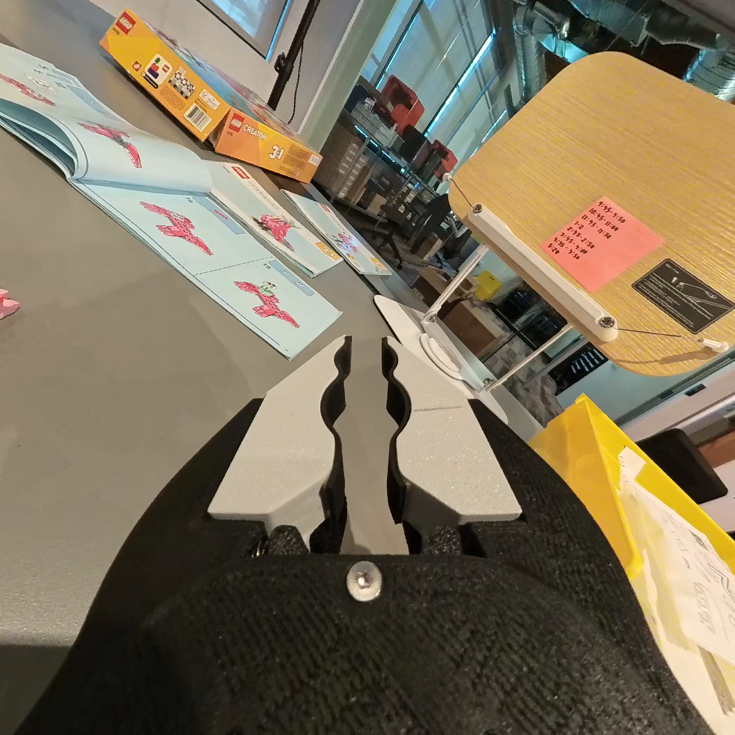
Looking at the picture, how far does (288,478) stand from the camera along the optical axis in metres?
0.072

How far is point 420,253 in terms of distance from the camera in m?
4.695

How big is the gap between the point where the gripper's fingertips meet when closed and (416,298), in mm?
458

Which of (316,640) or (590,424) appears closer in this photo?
(316,640)

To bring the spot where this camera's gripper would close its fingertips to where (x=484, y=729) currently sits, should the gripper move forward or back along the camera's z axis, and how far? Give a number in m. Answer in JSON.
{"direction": "back", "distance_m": 0.116}

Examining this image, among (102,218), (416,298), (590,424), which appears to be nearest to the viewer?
(102,218)

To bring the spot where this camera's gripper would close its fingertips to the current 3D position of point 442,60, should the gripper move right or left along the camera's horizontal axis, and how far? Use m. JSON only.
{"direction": "right", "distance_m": 0.991}

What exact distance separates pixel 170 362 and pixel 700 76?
14.665 ft

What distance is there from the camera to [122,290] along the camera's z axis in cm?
18.4

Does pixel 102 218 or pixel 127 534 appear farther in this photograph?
pixel 102 218

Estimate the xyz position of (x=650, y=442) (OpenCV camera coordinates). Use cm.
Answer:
(199.6, 52.7, 217.1)

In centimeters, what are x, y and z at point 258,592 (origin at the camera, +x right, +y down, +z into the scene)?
(-1.7, 3.6, 4.9)

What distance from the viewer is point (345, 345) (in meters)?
0.126

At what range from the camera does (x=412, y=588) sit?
0.161ft

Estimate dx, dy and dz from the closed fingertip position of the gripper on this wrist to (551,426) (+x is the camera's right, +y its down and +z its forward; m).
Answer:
(0.209, 0.081, 0.197)

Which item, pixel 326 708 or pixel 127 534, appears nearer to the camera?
pixel 326 708

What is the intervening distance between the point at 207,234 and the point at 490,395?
0.404 metres

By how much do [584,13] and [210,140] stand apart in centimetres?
408.5

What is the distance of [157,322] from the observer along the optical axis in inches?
7.27

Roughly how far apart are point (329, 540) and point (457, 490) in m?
0.115

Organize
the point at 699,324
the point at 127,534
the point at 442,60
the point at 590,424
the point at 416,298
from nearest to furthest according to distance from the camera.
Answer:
the point at 127,534 < the point at 590,424 < the point at 699,324 < the point at 416,298 < the point at 442,60

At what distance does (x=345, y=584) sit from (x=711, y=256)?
0.428 meters

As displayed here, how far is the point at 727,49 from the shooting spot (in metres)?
2.232

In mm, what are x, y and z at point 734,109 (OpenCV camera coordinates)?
(351, -247, 295)

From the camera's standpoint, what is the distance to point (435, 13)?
11.531ft

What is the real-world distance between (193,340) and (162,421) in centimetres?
6.2

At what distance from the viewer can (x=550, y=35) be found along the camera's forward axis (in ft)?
10.850
